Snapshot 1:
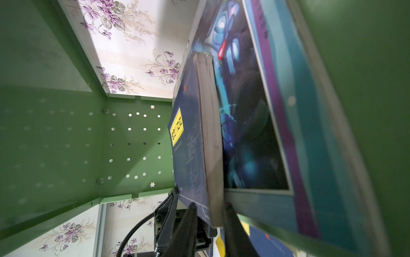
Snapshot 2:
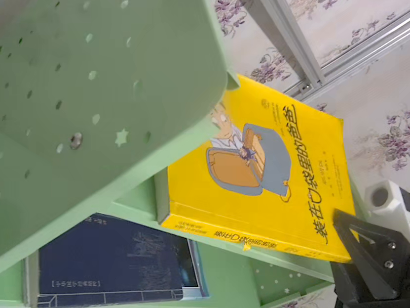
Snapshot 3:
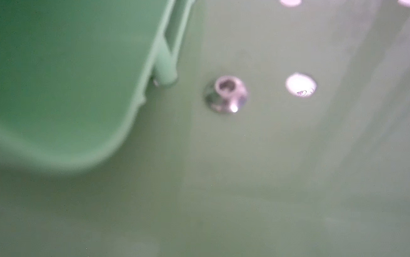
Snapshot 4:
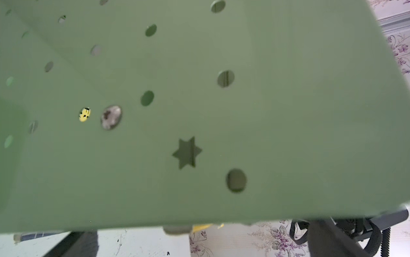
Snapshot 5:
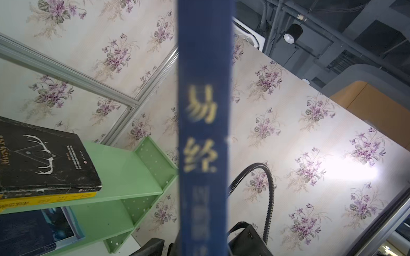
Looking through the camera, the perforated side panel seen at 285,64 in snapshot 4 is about 6 centimetres away.
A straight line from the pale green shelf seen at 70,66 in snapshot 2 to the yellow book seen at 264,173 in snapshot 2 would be 15 centimetres long.
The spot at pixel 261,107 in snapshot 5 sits 78 centimetres from the camera.
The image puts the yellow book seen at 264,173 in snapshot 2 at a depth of 25 centimetres.
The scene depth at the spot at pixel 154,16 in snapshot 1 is 33 centimetres.
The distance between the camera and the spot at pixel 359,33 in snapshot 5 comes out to 197 centimetres.
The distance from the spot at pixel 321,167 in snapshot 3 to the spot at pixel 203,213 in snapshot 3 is 2 centimetres.
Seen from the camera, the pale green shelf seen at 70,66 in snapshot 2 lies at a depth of 21 centimetres.
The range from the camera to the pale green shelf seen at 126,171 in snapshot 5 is 52 centimetres.
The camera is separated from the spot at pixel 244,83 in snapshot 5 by 81 centimetres.
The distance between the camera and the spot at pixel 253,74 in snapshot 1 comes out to 8 centimetres.
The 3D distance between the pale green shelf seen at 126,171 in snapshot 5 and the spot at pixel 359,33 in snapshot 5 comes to 263 centimetres.
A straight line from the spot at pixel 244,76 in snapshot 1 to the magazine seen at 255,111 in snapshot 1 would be 2 centimetres long.
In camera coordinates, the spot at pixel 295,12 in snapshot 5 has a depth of 218 centimetres.
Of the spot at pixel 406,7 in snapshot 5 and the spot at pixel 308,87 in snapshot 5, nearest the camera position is the spot at pixel 308,87 in snapshot 5.
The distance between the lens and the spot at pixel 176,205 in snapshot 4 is 7 centimetres.
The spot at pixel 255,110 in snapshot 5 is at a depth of 79 centimetres.
